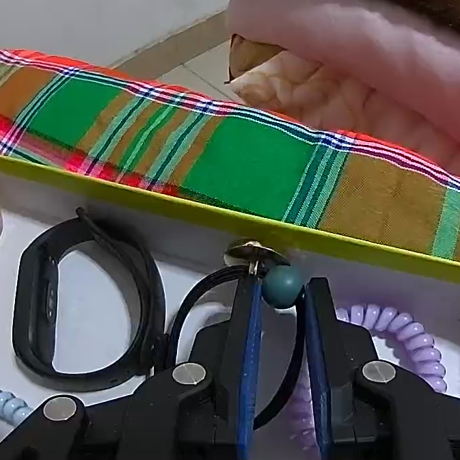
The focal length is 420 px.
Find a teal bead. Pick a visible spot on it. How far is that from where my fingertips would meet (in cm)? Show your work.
Where the fingertips would meet: pixel (281, 302), depth ≈ 12.9 cm
Teal bead: pixel (283, 283), depth ≈ 12.1 cm
Ahead = object depth - fingertip depth = 12.1 - 12.9 = -0.8 cm
Right of the fingertips ≈ 0.1 cm
Down from the fingertips ≈ -0.8 cm
Total distance = sqrt(ahead^2 + right^2 + down^2) = sqrt((-0.8)^2 + 0.1^2 + (-0.8)^2) = 1.1 cm
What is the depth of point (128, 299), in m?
0.14
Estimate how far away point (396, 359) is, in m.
0.12
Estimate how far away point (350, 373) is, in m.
0.08
